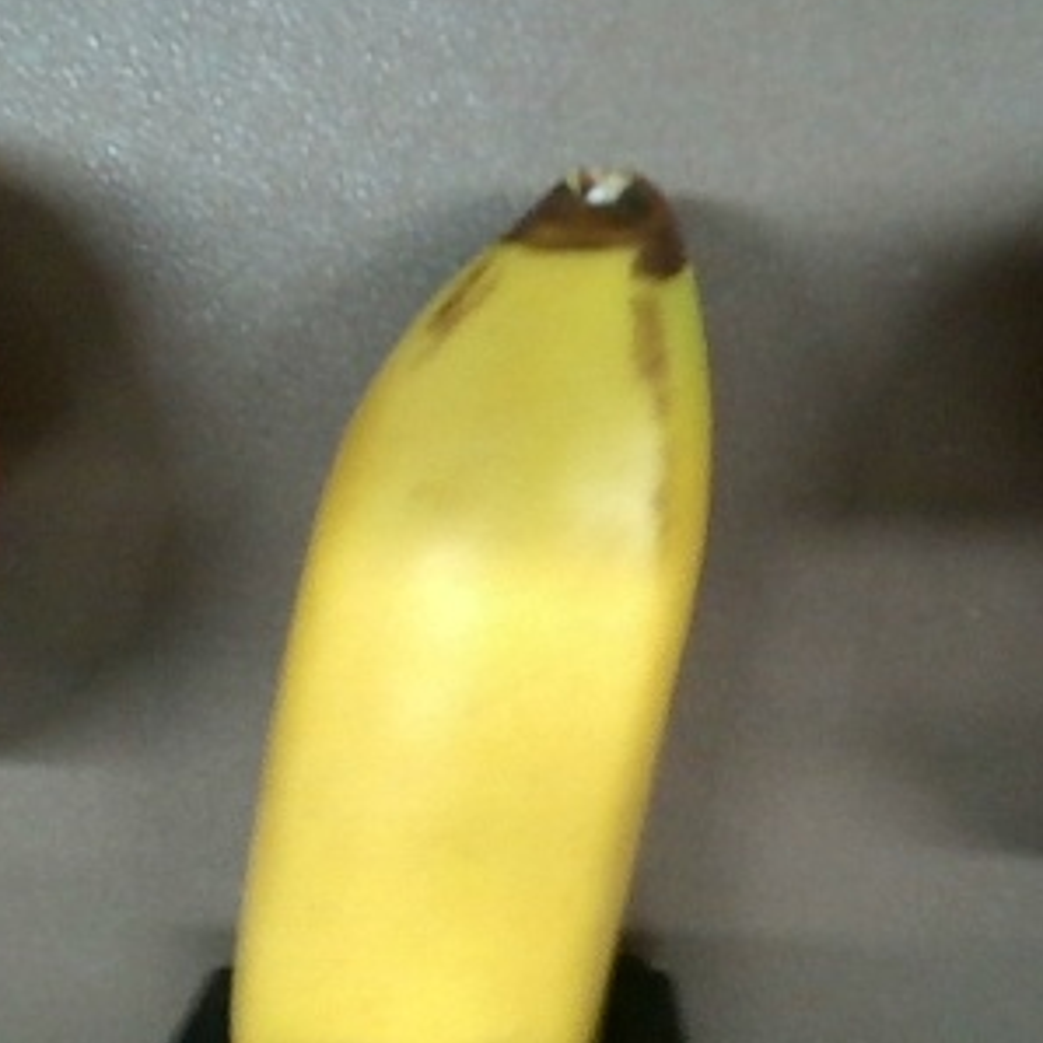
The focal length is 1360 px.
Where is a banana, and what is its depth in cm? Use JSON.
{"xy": [498, 582], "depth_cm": 10.9}
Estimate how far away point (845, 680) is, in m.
0.147
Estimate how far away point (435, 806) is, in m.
0.113
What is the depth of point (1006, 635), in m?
0.144
